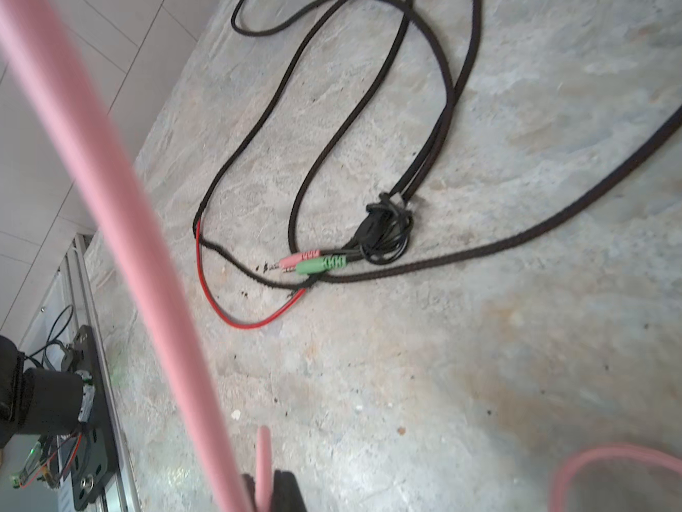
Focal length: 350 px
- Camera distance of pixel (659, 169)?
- About 16.6 cm from the camera.
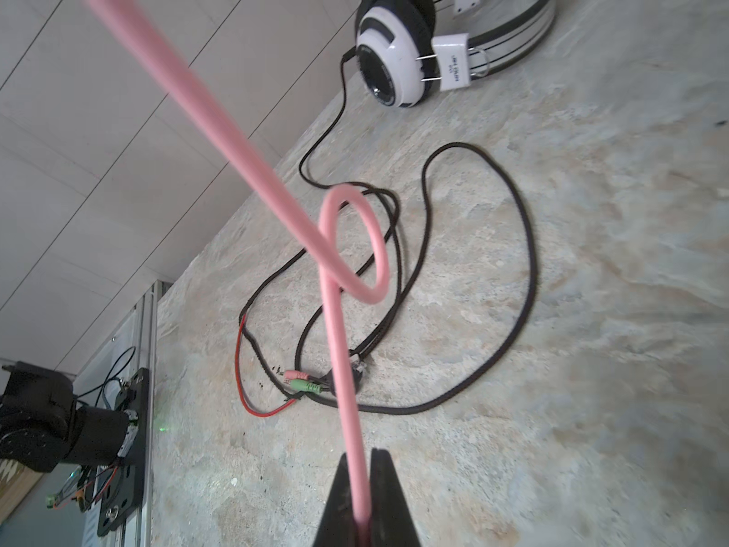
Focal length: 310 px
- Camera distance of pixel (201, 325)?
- About 45.4 cm from the camera.
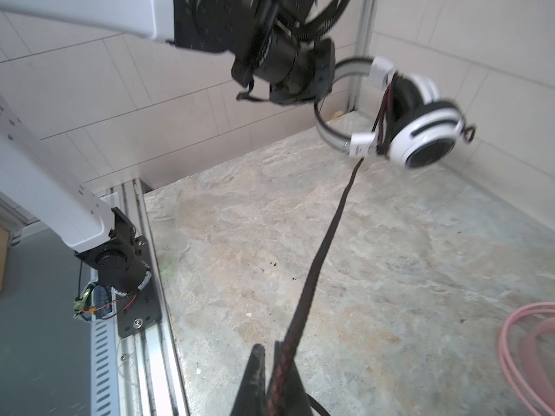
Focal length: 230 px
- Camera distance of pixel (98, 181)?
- About 61.4 cm from the camera.
